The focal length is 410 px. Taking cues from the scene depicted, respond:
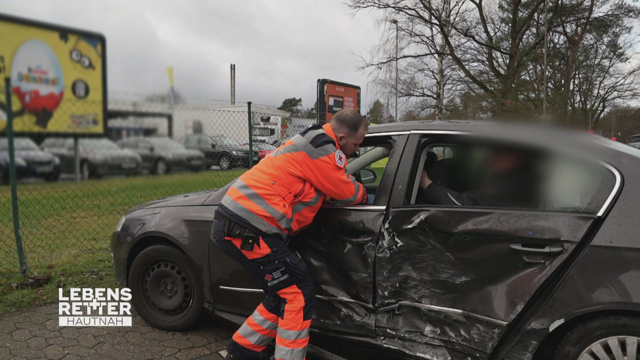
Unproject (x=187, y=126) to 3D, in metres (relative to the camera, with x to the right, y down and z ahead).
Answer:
(-0.44, -0.18, 1.38)

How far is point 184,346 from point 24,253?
2.49m

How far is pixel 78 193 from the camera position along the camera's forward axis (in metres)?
1.62

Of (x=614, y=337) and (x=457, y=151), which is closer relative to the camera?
(x=614, y=337)

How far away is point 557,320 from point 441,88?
1852cm

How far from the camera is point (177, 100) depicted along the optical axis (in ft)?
4.15

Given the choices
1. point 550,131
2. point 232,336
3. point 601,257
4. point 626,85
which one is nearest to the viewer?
point 601,257

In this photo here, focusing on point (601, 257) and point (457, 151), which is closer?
point (601, 257)

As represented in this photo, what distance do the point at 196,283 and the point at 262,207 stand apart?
1104 mm

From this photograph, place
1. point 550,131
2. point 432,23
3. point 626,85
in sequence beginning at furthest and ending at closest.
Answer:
1. point 626,85
2. point 432,23
3. point 550,131

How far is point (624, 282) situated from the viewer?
1.83m

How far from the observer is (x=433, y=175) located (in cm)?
270

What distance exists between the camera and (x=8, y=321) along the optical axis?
3430 mm

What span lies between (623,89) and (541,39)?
1520 cm

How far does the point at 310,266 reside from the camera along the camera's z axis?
8.51ft

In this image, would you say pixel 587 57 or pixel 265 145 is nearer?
pixel 265 145

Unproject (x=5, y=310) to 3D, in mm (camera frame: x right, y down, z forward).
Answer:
(-2756, 1142, 3604)

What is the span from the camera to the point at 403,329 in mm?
2357

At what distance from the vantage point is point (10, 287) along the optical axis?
156 inches

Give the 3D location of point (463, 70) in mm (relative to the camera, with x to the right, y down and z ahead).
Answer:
(6459, -4929, 18531)

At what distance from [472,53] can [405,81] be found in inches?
143

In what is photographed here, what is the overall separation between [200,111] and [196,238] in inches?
68.2

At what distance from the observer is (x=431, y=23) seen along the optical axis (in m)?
18.3
